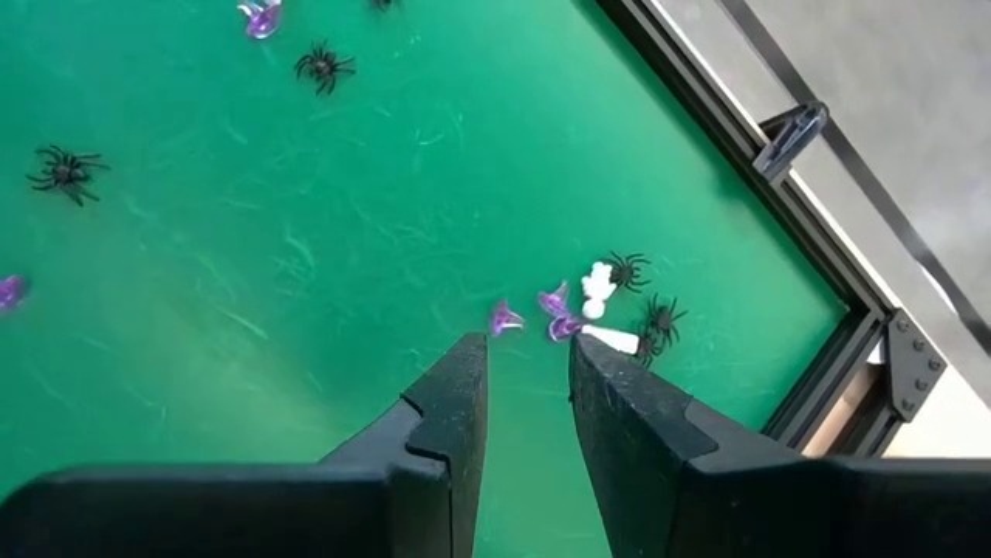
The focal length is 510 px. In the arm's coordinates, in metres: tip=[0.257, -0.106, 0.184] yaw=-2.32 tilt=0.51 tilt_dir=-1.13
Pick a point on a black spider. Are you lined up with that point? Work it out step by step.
Black spider: pixel (67, 165)
Where the gripper would land: (443, 342)
Gap right in the picture: about -0.196 m
Gap up in the picture: about 0.090 m
Picture right, in the arm's axes = (cos(yaw), sin(yaw)) = (cos(-2.32), sin(-2.32)) = (-0.681, -0.732)
Picture up, in the arm's axes = (-sin(yaw), cos(yaw)) = (0.732, -0.681)
Move = gap right * picture right + gap up * picture up = -0.196 * (-0.681, -0.732) + 0.090 * (0.732, -0.681) = (0.199, 0.082) m
New position = tip + move = (0.257, -0.106) + (0.199, 0.082) = (0.456, -0.024) m
Length of the move = sqrt(0.199^2 + 0.082^2) = 0.215 m
Lined up (within 0.02 m)? 0.215 >= 0.02, so no
